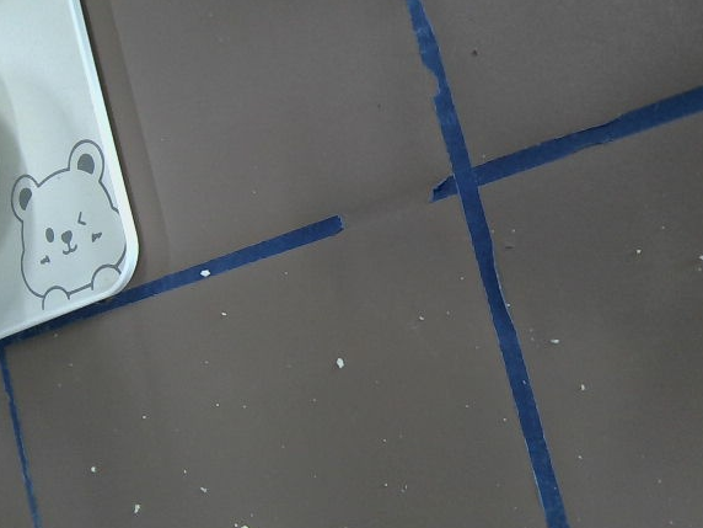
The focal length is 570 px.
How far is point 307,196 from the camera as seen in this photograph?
1.055 feet

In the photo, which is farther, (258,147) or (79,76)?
(79,76)

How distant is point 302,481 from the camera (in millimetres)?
332

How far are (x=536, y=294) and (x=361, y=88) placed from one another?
0.14m

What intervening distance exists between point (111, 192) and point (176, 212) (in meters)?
0.06

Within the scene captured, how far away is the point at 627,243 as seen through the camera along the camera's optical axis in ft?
0.81

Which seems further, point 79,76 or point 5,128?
point 5,128

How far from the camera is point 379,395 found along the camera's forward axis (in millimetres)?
307

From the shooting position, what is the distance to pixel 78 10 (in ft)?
1.30

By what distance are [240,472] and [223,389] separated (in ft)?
0.17

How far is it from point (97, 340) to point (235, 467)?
0.14 m

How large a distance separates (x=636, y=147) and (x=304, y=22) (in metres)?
0.19

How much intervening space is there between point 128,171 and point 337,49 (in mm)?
170

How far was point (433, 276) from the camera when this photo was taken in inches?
11.39

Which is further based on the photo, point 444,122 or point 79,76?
point 79,76

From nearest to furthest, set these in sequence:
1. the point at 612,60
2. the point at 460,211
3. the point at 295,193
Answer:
1. the point at 612,60
2. the point at 460,211
3. the point at 295,193

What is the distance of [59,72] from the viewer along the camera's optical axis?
409 mm

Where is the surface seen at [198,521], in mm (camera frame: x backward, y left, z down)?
(-371, 99, 166)

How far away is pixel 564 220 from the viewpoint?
25.8 centimetres

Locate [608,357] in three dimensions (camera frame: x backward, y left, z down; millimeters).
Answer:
(-253, -116, 42)

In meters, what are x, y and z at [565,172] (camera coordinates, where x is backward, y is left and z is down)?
(-0.257, -0.098, -0.042)

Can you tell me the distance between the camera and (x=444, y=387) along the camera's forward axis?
0.949 ft

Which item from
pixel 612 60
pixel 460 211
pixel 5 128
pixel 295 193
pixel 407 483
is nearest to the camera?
pixel 612 60
